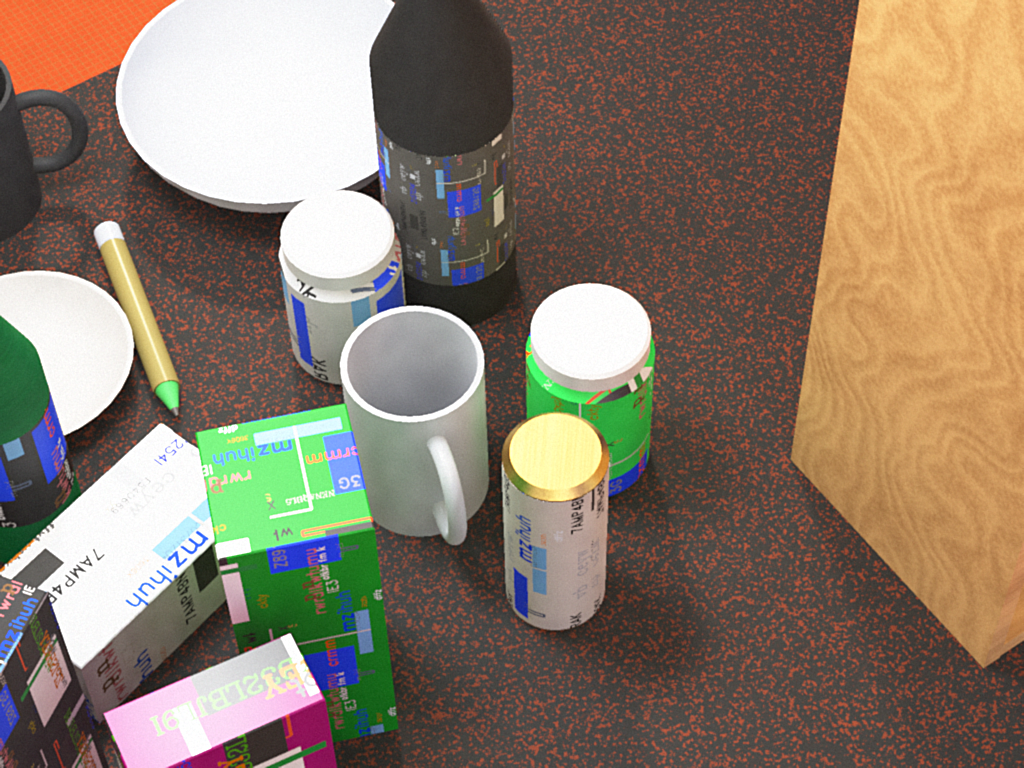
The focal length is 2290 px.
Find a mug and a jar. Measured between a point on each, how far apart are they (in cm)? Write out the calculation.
Mug: at (425, 449), depth ≈ 118.5 cm
Jar: at (337, 274), depth ≈ 123.1 cm
Difference across the image ≈ 10.5 cm
Depth difference = 123.1 − 118.5 = 4.6 cm
Straight-line distance = √(difference across the image² + depth difference²) = √(10.5² + 4.6²) = 11.5 cm
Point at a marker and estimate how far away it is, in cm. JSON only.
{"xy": [138, 314], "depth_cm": 132.6}
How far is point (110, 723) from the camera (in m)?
1.011
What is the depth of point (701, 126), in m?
1.426
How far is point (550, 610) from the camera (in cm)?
119.5
